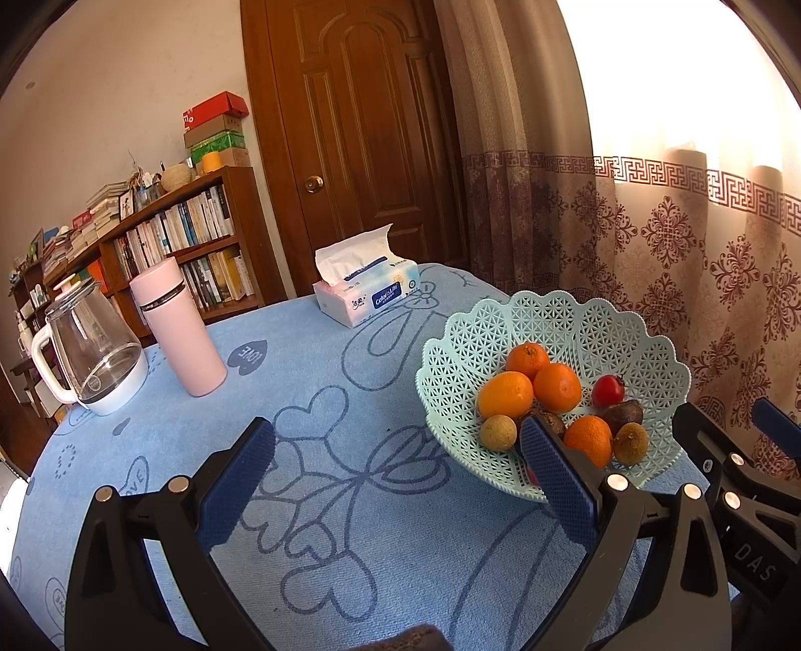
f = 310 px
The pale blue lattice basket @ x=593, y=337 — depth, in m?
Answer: 0.252 m.
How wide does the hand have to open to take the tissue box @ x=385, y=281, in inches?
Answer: 2.5 in.
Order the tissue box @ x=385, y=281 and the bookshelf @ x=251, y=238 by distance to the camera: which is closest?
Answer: The tissue box.
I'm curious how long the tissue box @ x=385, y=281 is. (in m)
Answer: 0.149 m.
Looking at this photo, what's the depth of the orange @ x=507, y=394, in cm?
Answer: 21.1 cm.
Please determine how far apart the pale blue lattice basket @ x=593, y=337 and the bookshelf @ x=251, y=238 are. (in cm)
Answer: 116.4 cm.
